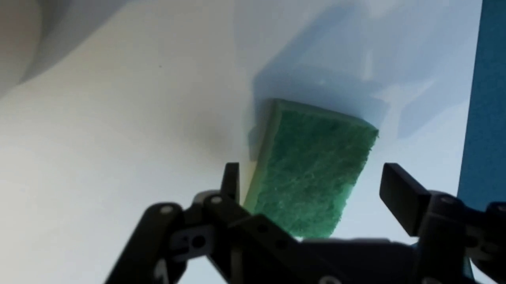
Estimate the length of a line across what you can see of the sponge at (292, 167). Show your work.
Physical size ≈ 6.2 cm
Edges: (258, 158), (354, 185)
Size in the image = √((354 − 258)² + (185 − 158)²) = 100 px
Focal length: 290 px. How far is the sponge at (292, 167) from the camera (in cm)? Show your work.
Distance = focal length × physical size ÷ size in the image = 290 × 6.2 ÷ 100 = 18.0 cm
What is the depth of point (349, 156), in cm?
17.2
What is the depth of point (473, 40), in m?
0.175
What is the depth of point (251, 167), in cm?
18.5
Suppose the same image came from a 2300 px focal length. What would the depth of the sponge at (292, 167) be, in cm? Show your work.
Distance = focal length × physical size ÷ size in the image = 2300 × 6.2 ÷ 100 = 142.6 cm
